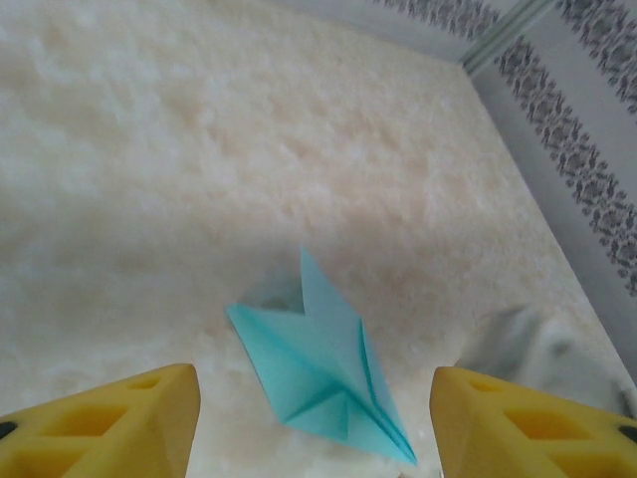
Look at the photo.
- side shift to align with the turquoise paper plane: 0.1in to the left.
